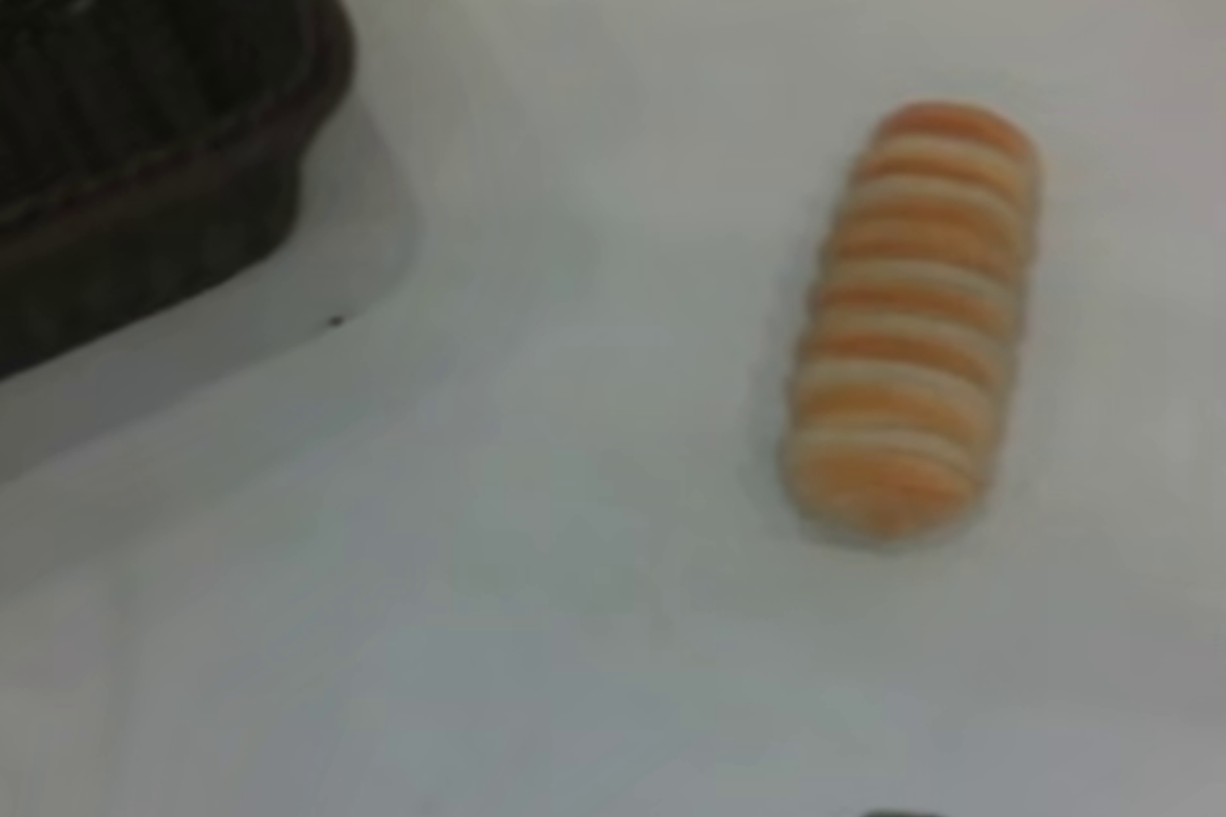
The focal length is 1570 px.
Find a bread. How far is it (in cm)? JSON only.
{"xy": [916, 314], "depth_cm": 46.2}
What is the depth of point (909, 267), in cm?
46.9
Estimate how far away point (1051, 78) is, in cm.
54.0
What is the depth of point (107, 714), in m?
0.471
